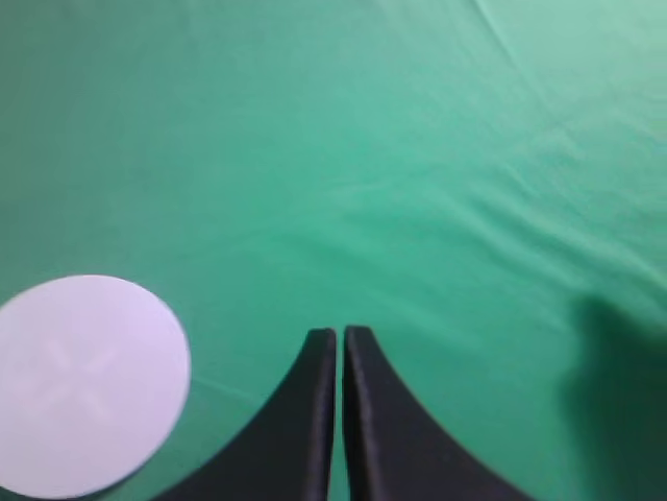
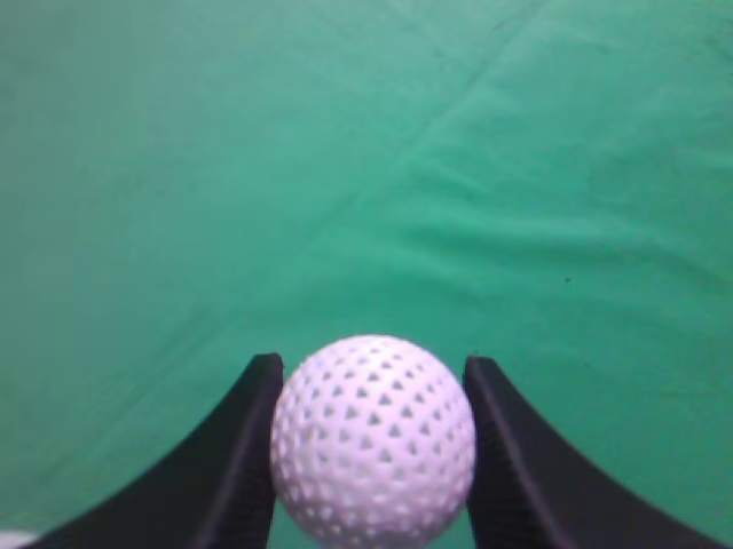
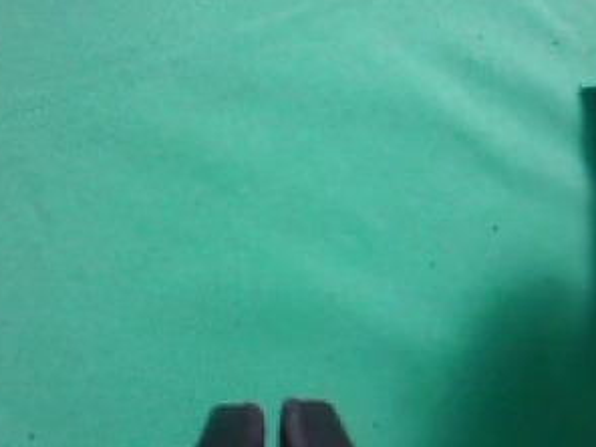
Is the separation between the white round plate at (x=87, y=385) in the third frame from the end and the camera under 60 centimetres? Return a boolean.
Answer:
True
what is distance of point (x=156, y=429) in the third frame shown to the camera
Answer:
29.1 centimetres.
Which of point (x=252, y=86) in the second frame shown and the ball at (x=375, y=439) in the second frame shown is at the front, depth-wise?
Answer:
The ball at (x=375, y=439) in the second frame shown.
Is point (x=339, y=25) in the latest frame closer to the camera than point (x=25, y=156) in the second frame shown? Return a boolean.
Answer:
False
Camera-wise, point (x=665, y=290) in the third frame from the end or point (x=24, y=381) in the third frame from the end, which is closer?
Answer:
Point (x=24, y=381) in the third frame from the end.
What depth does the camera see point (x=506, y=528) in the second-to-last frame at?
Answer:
8.5 centimetres.
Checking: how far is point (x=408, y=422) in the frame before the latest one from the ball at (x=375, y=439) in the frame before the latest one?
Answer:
0.6 centimetres.
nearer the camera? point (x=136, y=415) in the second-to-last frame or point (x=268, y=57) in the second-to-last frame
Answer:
Point (x=136, y=415) in the second-to-last frame.
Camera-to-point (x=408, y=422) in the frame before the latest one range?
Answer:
8.9 centimetres.
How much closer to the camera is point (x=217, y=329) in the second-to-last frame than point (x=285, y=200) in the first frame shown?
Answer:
7.7 centimetres.
